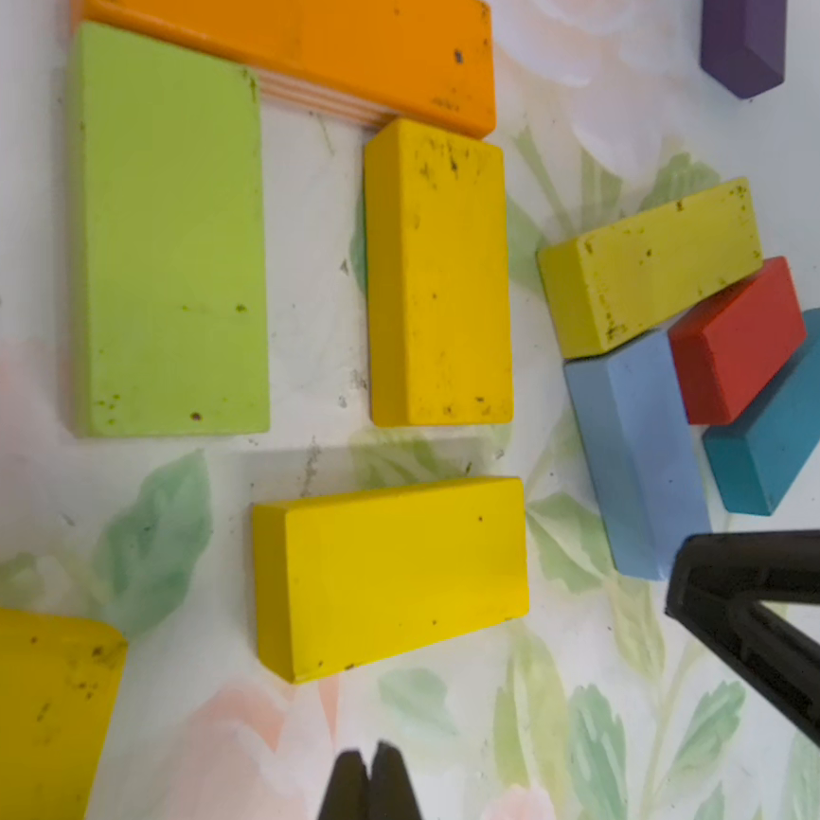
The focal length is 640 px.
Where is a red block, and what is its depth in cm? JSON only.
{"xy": [740, 341], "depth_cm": 20.0}
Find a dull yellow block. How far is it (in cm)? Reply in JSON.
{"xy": [650, 268], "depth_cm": 17.5}
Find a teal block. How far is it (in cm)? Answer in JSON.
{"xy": [783, 414], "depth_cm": 21.2}
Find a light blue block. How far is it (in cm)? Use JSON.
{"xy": [637, 447], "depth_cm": 16.8}
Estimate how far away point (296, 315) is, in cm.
13.1
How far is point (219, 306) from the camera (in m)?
0.11
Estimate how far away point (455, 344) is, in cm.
13.5
